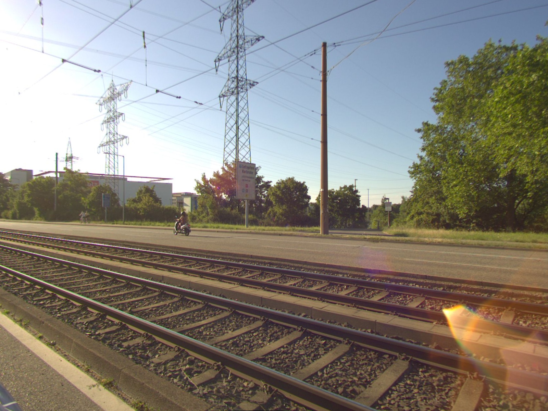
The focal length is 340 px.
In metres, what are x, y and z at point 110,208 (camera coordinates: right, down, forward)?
(-24.08, 0.37, 48.89)

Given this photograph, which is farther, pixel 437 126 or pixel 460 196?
pixel 437 126

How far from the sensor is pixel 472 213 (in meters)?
34.9

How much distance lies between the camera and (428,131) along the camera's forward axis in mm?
35505

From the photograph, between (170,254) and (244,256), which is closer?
(244,256)

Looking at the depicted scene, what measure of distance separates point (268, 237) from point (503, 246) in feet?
38.9

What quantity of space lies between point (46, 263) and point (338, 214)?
147 feet

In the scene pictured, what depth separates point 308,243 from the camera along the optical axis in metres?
16.7

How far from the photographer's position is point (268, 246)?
14814mm

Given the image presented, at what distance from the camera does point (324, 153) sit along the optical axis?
847 inches

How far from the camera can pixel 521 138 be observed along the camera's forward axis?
18.9 metres

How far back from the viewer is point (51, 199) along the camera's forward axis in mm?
59529

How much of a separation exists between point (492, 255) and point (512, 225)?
76.4 ft

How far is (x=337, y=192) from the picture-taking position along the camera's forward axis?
56.3 metres

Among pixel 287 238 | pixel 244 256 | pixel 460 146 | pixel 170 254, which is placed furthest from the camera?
pixel 460 146

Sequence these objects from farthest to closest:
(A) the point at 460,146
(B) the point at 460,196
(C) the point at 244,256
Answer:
(A) the point at 460,146, (B) the point at 460,196, (C) the point at 244,256

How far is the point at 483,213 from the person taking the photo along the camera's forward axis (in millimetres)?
33361

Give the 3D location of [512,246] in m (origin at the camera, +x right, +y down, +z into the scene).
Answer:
(10.03, 1.68, 15.06)

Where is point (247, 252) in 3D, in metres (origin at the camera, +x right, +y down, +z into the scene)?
(-0.96, 1.65, 12.29)

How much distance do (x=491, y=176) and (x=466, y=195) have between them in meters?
5.69

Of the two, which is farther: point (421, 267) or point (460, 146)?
point (460, 146)

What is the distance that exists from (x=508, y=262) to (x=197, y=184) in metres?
39.4

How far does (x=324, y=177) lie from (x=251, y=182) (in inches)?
403
